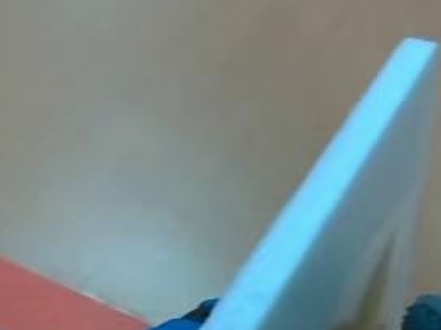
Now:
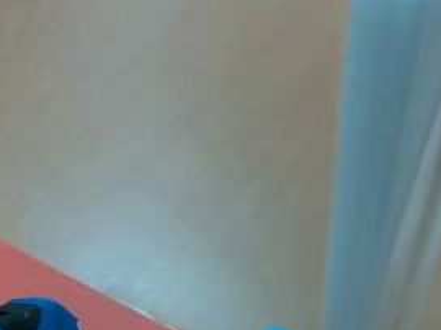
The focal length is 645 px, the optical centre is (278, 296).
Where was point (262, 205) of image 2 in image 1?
[218, 169]
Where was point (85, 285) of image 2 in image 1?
[27, 270]
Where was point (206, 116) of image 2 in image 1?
[155, 79]
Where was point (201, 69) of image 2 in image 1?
[148, 29]
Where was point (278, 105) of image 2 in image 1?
[233, 61]
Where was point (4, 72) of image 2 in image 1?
out of view
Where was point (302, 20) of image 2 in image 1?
out of view
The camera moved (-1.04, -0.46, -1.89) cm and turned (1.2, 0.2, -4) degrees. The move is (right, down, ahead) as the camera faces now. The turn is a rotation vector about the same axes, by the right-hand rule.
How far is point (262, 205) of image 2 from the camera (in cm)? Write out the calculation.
Same point in image 1: (218, 169)
Lens distortion: small
With the camera's turn undone = (218, 169) rotated by (-1.2, -0.2, 4) degrees = (224, 179)
Parallax in x = 224 - 262 = -38 px
Pixels from centre = 224 - 278 = -54 px
Depth = (focal length · move right - pixels from centre · move ahead) / parallax = (645 · (-1.04) - (-54) · (-1.89)) / (-38) = (-670.8 - 102.06) / (-38) = -772.86 / (-38) = 20.3 cm
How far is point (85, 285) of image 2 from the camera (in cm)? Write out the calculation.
Same point in image 1: (27, 270)
Lens distortion: small
With the camera's turn undone = (27, 270) rotated by (-1.2, -0.2, 4) degrees = (27, 266)
Parallax in x = 27 - 85 = -58 px
Pixels from centre = 27 - 278 = -251 px
Depth = (focal length · move right - pixels from centre · move ahead) / parallax = (645 · (-1.04) - (-251) · (-1.89)) / (-58) = (-670.8 - 474.39) / (-58) = -1145.19 / (-58) = 19.7 cm
